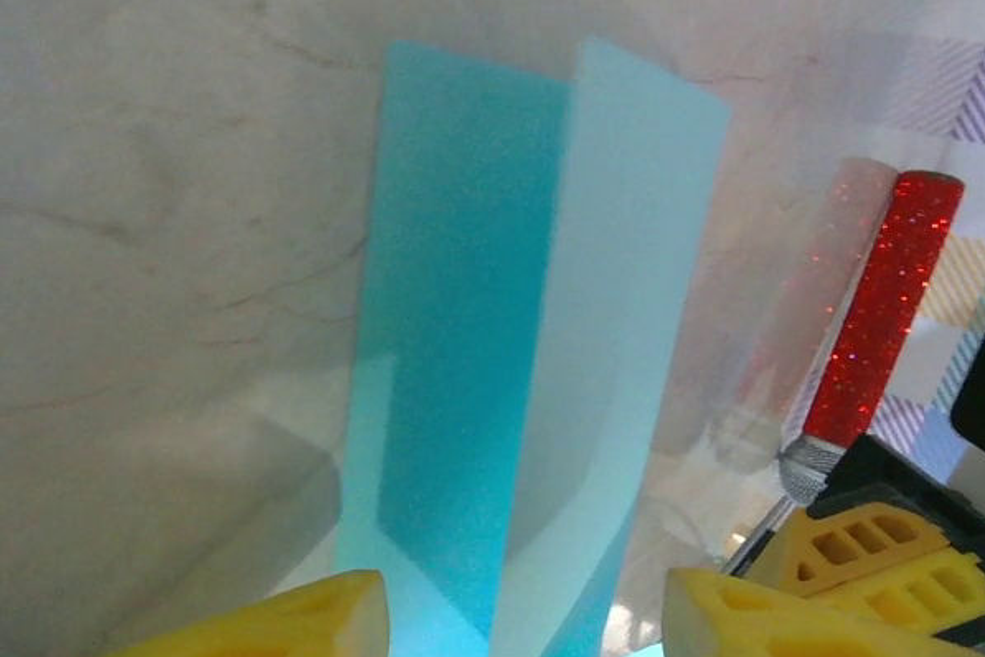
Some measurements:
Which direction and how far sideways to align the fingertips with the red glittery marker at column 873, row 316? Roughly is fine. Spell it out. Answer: Twenty-three centimetres to the right
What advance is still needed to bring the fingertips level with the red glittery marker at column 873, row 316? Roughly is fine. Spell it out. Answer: Thirty-two centimetres
